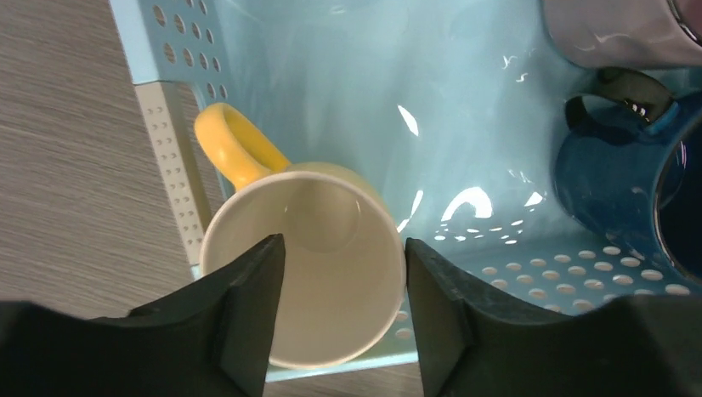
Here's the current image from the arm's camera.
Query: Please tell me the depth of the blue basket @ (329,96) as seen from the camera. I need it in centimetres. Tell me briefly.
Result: Looks like 22.3 cm.
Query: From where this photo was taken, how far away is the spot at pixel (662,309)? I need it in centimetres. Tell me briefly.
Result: About 3.4 cm.
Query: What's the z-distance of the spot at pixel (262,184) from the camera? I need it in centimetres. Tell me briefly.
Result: Maybe 13.4 cm.
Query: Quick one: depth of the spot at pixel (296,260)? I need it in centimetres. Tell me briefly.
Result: Somewhere near 20.0 cm.
